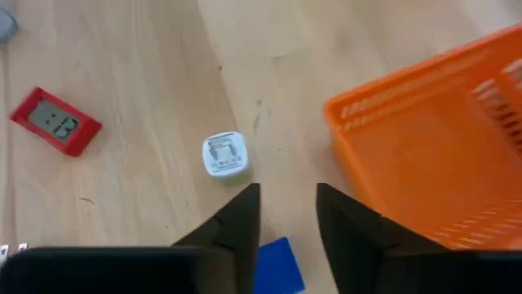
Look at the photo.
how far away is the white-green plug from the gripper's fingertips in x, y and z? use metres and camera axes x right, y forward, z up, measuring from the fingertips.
(-0.035, 0.069, 0.015)
